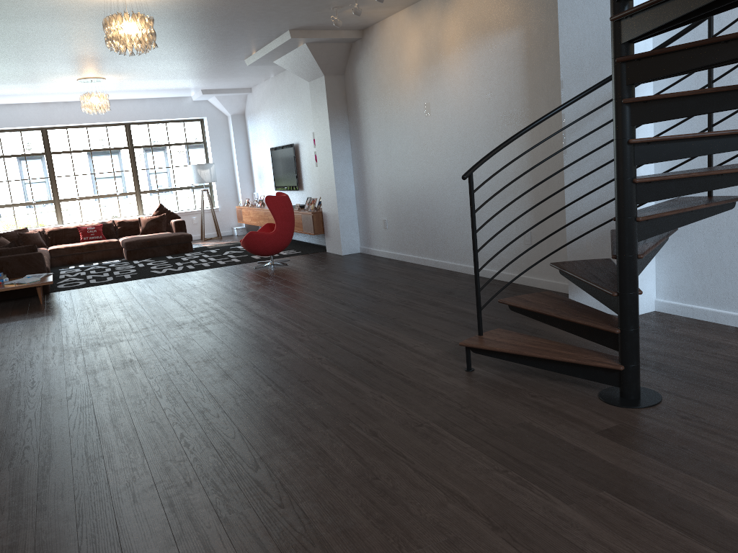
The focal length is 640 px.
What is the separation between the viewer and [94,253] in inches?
448

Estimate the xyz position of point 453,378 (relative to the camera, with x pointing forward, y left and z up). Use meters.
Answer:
(3.80, -0.50, -0.61)

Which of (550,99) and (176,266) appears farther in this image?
(176,266)

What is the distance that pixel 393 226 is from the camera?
331 inches

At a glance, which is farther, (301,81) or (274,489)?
(301,81)

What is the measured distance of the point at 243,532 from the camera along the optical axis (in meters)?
2.38

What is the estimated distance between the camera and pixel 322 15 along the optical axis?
7.28 m

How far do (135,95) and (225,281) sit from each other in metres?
6.34

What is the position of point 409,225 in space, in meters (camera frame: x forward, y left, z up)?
(8.03, -0.51, 0.65)

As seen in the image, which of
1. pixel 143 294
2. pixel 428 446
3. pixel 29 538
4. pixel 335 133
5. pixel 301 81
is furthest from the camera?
pixel 301 81

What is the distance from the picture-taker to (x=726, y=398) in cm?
316

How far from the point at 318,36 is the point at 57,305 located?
179 inches

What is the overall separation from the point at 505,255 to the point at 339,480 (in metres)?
4.13

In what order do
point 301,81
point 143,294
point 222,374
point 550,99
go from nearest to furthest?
point 222,374, point 550,99, point 143,294, point 301,81

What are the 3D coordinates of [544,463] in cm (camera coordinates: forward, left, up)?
(268, -74, -79)

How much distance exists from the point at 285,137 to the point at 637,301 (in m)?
9.28

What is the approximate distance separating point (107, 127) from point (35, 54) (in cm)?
534

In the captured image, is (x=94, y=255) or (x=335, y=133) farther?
(x=94, y=255)

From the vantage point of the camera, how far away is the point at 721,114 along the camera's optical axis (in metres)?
4.14

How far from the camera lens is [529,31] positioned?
559 centimetres

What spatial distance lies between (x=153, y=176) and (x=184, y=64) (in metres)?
4.54

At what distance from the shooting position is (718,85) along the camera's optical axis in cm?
413

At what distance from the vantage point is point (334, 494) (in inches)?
102
